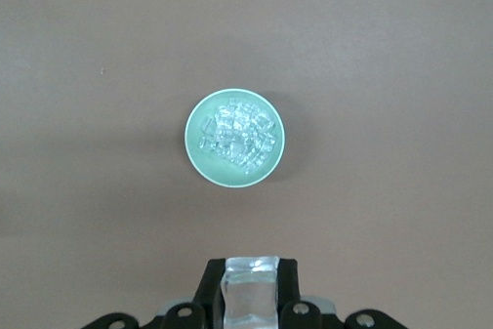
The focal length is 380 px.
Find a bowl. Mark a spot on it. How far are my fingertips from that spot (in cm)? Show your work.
Where the fingertips would meet: at (251, 279), depth ≈ 16.4 cm
Bowl: at (197, 162), depth ≈ 52.5 cm
Ahead = object depth - fingertip depth = 52.5 - 16.4 = 36.1 cm
Right of the fingertips ≈ -9.8 cm
Down from the fingertips ≈ -3.1 cm
Straight-line distance = sqrt(ahead^2 + right^2 + down^2) = sqrt(36.1^2 + (-9.8)^2 + (-3.1)^2) = 37.5 cm
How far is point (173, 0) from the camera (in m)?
0.533
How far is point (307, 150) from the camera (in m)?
0.565
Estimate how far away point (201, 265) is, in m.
0.592
